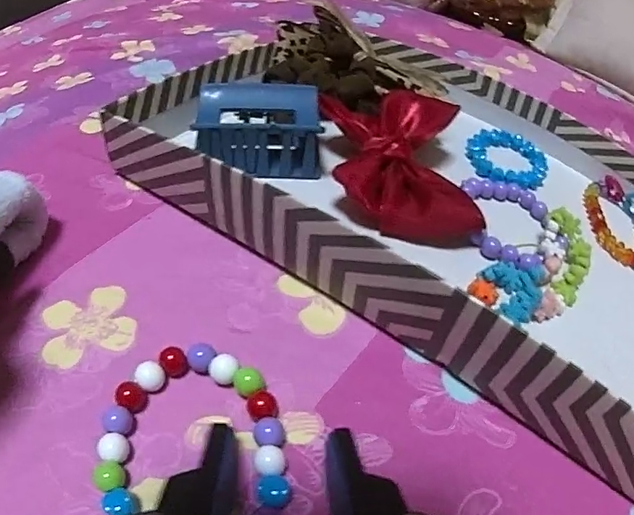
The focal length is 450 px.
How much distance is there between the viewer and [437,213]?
7.44 inches

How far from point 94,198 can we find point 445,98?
256 mm

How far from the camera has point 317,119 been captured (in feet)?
0.738

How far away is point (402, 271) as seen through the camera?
135mm

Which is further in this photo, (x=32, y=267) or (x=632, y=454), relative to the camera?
(x=32, y=267)

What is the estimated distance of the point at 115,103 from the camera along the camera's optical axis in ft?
0.652

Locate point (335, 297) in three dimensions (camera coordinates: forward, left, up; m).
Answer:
(0.164, -0.007, -0.015)

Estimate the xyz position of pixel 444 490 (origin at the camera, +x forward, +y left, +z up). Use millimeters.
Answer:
(119, -41, -70)

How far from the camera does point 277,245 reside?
16.7 centimetres

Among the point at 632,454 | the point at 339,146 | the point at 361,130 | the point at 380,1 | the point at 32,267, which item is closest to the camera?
the point at 632,454

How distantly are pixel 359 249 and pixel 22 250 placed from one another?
0.137 m

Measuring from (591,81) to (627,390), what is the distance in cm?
54.5

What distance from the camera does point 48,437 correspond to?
114 mm

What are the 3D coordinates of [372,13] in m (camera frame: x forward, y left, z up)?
(0.568, -0.086, 0.354)

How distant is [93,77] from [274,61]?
166mm

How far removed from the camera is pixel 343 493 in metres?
0.090

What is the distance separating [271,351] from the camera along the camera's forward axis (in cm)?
14.9

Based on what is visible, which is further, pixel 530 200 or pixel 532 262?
pixel 530 200

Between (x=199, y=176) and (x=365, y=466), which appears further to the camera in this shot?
(x=199, y=176)

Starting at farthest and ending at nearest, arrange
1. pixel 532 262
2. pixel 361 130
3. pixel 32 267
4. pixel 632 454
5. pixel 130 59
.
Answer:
pixel 130 59 → pixel 361 130 → pixel 532 262 → pixel 32 267 → pixel 632 454

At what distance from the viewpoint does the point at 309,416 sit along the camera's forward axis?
13.3 centimetres

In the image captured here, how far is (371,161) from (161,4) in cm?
54.2
